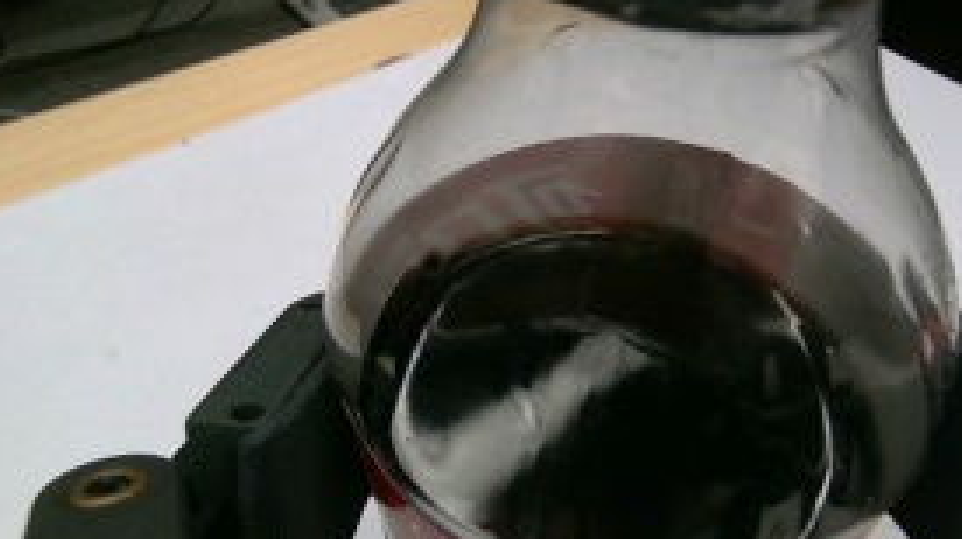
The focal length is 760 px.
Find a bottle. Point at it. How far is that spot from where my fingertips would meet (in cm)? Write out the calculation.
Where the fingertips would meet: at (627, 343), depth: about 11.2 cm
Bottle: at (638, 302), depth: about 6.5 cm
Ahead = object depth - fingertip depth = 6.5 - 11.2 = -4.7 cm
Right of the fingertips: about -0.3 cm
Down from the fingertips: about -0.4 cm
Total distance = sqrt(ahead^2 + right^2 + down^2) = sqrt((-4.7)^2 + (-0.3)^2 + (-0.4)^2) = 4.7 cm
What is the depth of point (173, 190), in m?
0.341
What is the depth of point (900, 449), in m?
0.073
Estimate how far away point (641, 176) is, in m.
0.062
